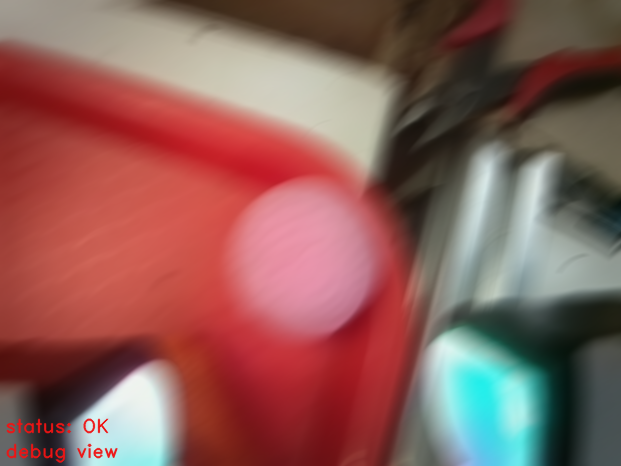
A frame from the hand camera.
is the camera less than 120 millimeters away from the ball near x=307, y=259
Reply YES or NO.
YES
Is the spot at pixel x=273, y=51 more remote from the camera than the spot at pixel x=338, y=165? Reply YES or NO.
YES
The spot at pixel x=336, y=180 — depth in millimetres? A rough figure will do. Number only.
110
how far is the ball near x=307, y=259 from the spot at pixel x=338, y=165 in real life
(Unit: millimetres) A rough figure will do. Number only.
38
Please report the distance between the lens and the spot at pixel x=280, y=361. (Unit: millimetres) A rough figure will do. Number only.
111
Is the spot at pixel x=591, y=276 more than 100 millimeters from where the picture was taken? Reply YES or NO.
YES
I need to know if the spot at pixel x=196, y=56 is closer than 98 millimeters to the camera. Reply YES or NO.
NO
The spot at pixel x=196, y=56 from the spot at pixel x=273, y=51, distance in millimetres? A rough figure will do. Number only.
30
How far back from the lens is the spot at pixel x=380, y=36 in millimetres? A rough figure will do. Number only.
133
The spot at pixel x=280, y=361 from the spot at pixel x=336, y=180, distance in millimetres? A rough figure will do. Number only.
59
